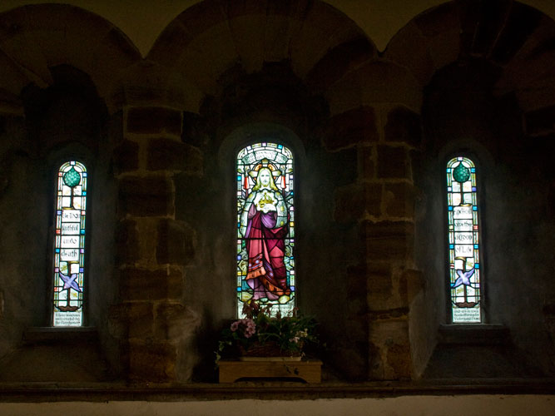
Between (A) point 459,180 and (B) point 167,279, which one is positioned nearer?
(B) point 167,279

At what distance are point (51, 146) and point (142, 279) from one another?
151 cm

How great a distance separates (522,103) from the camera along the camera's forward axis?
5038 mm

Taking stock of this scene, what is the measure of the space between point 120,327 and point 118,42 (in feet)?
6.34

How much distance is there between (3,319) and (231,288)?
1.67 meters

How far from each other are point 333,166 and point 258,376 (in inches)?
62.6

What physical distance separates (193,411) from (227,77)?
7.95 ft

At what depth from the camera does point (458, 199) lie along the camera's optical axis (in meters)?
5.31

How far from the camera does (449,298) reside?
5177mm

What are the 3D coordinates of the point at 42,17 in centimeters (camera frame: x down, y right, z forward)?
(-128, -157, 448)

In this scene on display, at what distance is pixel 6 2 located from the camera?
14.2ft

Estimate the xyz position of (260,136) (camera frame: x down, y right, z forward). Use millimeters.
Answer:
(-576, -142, 5436)

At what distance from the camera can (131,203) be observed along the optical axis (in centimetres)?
459

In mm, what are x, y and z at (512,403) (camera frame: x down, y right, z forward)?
(1292, 1552, 4458)

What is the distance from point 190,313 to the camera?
4662 millimetres

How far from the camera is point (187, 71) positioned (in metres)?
4.83

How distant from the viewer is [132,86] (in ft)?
15.4

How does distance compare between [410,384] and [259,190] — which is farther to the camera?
[259,190]

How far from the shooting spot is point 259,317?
4643 millimetres

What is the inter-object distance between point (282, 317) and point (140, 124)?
1.74m
